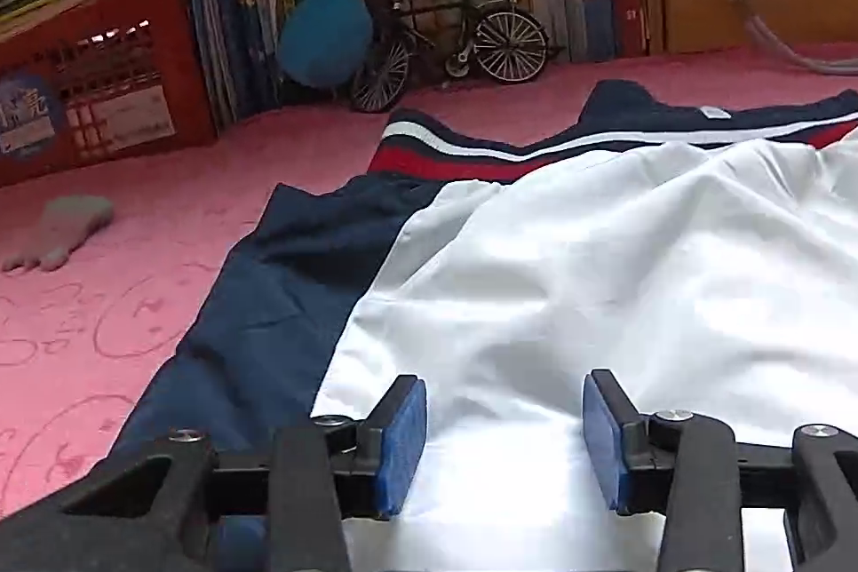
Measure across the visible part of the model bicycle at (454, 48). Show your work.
Real size ~ 14.3 cm
Endpoints: (371, 47), (554, 50)
Size in pixels = sqrt((554 - 371)**2 + (50 - 47)**2) = 183 px
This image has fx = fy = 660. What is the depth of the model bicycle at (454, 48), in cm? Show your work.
Depth = focal length * real size / size in pixels = 660 * 14.3 / 183 = 51.6 cm
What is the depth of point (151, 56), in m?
0.441
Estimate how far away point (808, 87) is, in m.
0.441
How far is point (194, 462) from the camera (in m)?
0.082
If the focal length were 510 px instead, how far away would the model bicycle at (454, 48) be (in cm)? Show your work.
Depth = focal length * real size / size in pixels = 510 * 14.3 / 183 = 39.9 cm
